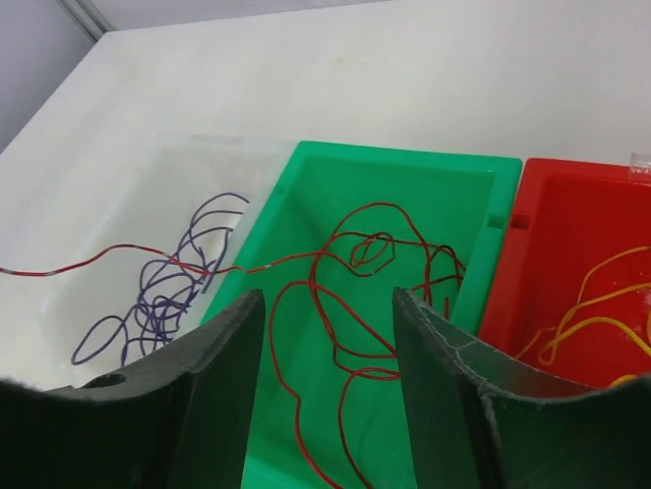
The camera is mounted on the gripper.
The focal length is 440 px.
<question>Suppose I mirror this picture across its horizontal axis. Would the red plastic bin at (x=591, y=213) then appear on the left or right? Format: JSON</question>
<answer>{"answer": "right"}</answer>
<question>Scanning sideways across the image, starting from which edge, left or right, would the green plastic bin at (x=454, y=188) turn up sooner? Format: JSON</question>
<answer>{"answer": "right"}</answer>
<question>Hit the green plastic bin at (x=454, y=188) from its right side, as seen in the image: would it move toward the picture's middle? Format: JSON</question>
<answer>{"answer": "yes"}</answer>
